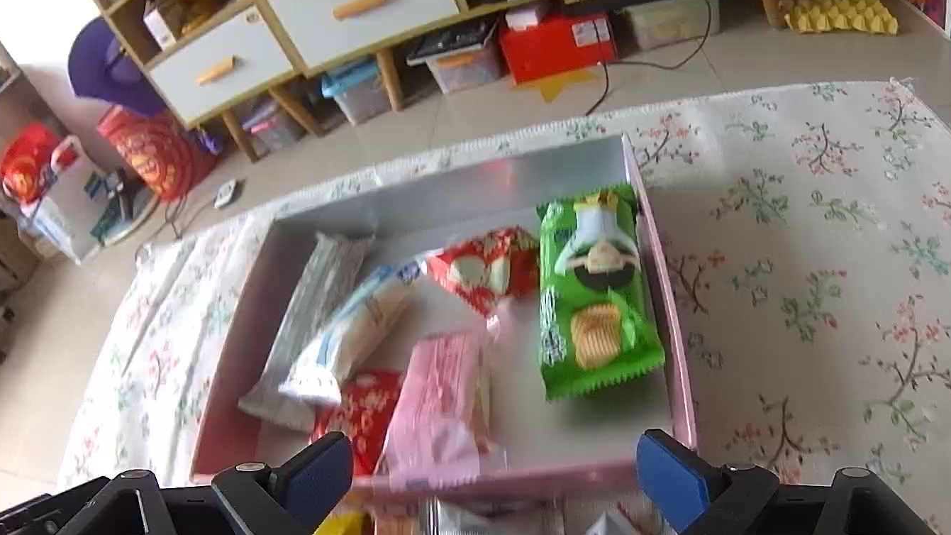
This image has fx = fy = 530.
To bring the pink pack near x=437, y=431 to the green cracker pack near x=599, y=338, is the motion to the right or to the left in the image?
right
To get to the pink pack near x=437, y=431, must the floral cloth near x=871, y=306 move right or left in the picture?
left
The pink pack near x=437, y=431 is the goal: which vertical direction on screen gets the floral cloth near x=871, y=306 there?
down
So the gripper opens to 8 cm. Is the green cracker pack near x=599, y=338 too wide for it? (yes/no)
no
